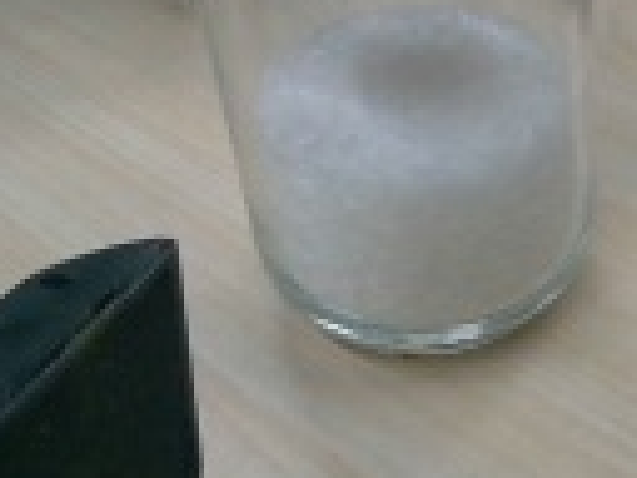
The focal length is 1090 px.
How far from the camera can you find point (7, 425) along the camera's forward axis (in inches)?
2.76

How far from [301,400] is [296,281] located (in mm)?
20

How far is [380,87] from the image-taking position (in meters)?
0.149

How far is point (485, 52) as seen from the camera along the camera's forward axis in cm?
14.7

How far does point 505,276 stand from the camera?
0.170 metres

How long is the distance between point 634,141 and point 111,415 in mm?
169

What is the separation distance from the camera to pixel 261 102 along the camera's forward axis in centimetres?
15.9

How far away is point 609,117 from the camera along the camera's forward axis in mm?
236

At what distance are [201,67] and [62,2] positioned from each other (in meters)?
0.063

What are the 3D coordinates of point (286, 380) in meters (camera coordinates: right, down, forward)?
(-0.004, 0.024, 0.186)

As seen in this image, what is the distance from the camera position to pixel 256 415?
18.1 centimetres

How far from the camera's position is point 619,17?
0.272m

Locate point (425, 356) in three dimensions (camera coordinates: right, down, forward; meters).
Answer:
(0.019, 0.020, 0.185)

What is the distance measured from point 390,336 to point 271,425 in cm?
2.4

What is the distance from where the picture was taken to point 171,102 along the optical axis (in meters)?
0.266

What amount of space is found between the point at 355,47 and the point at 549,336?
0.066 meters

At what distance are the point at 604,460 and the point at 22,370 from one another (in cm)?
10.9

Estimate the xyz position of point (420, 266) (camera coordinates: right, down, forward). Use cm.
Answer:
(1.6, 0.4, 16.7)
